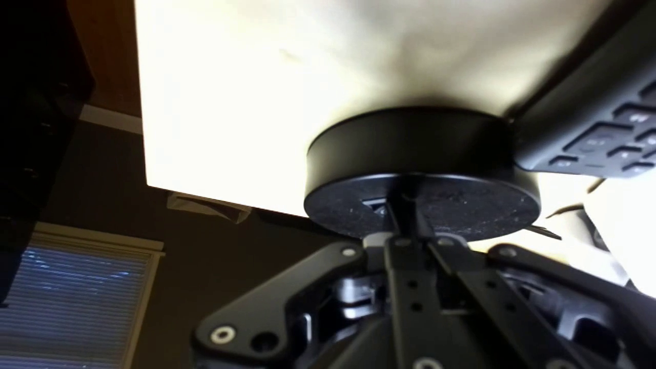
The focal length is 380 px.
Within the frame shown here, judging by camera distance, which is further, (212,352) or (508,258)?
(508,258)

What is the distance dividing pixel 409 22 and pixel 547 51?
0.145 feet

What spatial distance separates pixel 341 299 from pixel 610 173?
4.34 inches

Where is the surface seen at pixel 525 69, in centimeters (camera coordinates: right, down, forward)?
(6.4, -3.8, 12.4)

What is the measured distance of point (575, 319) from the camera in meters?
0.101

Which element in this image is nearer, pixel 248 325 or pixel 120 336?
pixel 248 325

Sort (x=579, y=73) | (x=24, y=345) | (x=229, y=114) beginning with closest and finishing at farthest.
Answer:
(x=579, y=73)
(x=229, y=114)
(x=24, y=345)

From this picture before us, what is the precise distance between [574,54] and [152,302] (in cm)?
226.7

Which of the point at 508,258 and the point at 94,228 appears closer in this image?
the point at 508,258

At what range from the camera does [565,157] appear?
13.0 cm

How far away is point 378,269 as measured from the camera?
12.2 centimetres

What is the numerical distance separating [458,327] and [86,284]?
2304 mm

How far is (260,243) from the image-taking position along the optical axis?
2.305 meters

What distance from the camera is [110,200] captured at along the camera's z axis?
205.0 cm

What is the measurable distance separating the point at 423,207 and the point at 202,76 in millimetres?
110

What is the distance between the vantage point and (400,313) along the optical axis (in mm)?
86

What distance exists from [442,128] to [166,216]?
2.226 metres

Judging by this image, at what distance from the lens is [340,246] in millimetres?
121

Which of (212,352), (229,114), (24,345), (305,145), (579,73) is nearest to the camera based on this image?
(212,352)

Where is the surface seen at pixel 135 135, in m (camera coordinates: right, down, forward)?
(-1.127, -0.291, 2.173)

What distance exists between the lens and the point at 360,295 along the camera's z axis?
0.123 meters

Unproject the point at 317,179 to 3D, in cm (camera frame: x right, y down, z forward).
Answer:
(-0.6, -0.3, 16.8)

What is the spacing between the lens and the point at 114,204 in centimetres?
205.1
